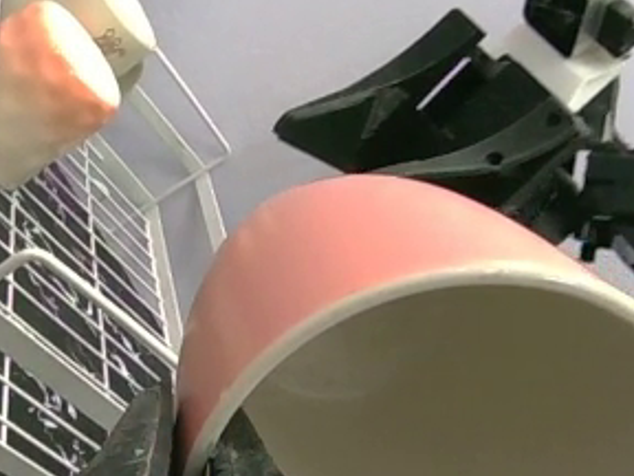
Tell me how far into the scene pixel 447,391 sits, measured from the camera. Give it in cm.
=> Pixel 447,391 sits about 17.9 cm away.
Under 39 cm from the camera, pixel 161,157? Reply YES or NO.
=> NO
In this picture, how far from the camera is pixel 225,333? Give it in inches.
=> It's roughly 5.1 in from the lens.
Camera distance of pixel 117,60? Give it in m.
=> About 0.585 m from the camera.
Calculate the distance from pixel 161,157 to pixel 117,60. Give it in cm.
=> Straight line: 20.1 cm.
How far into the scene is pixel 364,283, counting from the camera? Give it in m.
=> Its depth is about 0.115 m.
